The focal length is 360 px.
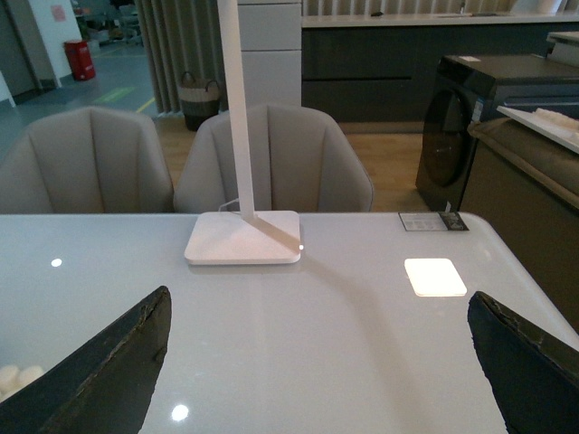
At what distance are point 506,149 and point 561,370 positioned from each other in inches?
63.51

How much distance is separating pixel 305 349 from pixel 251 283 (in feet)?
0.554

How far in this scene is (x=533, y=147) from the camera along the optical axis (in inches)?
51.68

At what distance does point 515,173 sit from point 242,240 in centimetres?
124.3

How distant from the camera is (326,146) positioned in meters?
0.946

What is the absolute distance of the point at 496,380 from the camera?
88mm

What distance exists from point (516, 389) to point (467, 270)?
2.135 feet

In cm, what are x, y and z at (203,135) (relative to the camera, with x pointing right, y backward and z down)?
(-21.2, -88.1, -21.1)

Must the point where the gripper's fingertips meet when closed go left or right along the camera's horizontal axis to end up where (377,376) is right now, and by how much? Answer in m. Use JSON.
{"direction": "right", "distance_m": 0.111}

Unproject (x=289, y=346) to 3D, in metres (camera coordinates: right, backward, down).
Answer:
(-0.001, -0.526, 0.184)

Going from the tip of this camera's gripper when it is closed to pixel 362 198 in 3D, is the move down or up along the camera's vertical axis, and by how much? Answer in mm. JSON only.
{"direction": "up", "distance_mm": 80}

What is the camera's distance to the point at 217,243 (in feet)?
2.317

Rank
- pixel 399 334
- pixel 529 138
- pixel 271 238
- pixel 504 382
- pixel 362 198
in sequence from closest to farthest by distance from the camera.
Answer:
pixel 504 382 < pixel 399 334 < pixel 271 238 < pixel 362 198 < pixel 529 138

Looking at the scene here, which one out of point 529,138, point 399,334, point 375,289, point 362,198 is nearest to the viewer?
point 399,334

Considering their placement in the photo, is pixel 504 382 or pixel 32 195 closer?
pixel 504 382

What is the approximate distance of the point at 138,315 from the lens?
0.084 meters

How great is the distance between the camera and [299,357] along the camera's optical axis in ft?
1.673

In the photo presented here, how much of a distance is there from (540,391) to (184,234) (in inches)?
29.55

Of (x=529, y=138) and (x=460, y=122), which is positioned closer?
(x=529, y=138)

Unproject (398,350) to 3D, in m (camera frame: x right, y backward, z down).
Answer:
(0.157, -0.519, 0.187)

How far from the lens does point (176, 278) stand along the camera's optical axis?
65.1 centimetres

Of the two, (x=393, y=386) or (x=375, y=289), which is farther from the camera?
(x=375, y=289)

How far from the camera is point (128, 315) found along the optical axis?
0.084 meters

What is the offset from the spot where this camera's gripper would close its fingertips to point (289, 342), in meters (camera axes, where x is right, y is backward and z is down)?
(-0.007, -0.432, 0.157)

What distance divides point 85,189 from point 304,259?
685 millimetres

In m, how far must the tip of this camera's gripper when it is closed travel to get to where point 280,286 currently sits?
0.543

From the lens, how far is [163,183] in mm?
952
